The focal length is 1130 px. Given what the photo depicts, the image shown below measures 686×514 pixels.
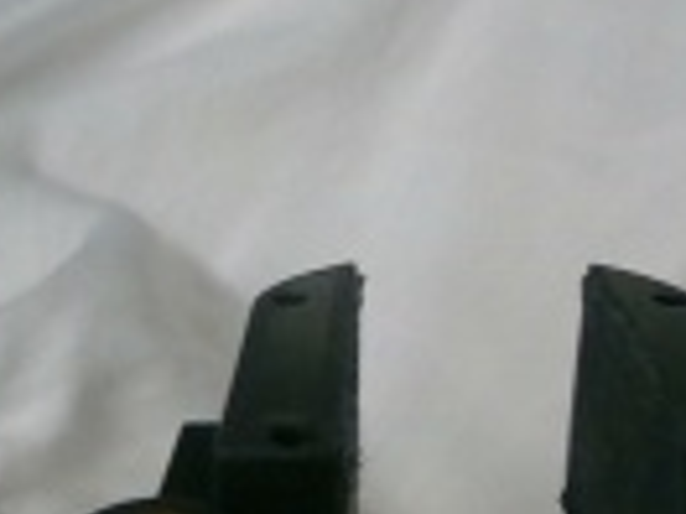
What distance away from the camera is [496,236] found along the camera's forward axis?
23.8 cm

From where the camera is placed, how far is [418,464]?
0.211m

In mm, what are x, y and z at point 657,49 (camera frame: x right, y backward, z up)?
(72, -259, 47)

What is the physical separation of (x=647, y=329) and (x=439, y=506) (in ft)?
0.391

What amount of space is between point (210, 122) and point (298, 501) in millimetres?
214

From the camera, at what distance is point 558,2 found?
10.93 inches

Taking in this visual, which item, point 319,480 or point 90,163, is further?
point 90,163

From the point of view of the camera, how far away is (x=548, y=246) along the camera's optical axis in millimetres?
233

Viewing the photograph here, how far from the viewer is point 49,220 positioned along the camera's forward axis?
260 millimetres

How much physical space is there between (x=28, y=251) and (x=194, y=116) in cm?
5.4

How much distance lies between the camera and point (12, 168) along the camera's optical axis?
28.2cm

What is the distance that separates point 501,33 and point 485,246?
0.065m

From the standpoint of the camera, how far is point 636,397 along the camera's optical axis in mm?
88

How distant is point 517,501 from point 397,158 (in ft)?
0.295

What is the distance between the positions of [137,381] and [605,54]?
13.1 cm

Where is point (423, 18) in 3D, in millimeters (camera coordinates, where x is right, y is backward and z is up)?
(20, -286, 59)

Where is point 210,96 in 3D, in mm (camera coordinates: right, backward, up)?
(-33, -284, 40)

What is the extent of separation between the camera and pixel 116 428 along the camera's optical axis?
21.0 cm

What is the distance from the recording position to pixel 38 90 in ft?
0.992
